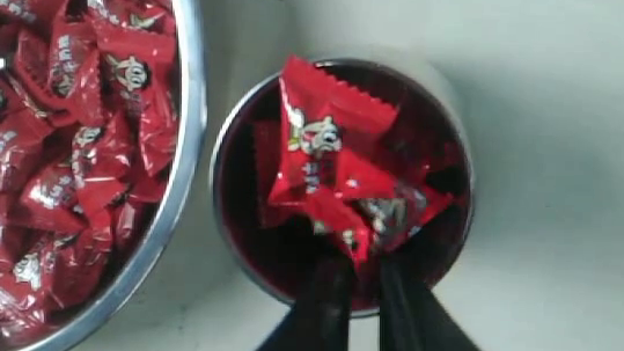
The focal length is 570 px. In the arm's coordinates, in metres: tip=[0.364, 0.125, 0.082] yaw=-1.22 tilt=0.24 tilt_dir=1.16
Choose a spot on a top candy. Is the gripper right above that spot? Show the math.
Top candy: pixel (323, 165)
Where the gripper would land: (407, 181)
Error right in the picture ≈ -0.012 m
Error up in the picture ≈ 0.025 m
Picture right, in the arm's axes = (cos(yaw), sin(yaw)) = (cos(-1.22), sin(-1.22)) = (0.344, -0.939)
Picture up, in the arm's axes = (-sin(yaw), cos(yaw)) = (0.939, 0.344)
Move = error right * picture right + error up * picture up = -0.012 * (0.344, -0.939) + 0.025 * (0.939, 0.344) = (0.019, 0.020) m
Goal = tip + move = (0.364, 0.125) + (0.019, 0.020) = (0.383, 0.145) m
Length of the move = sqrt(0.019^2 + 0.020^2) = 0.028 m
Lined up (within 0.02 m)? 0.028 >= 0.02, so no
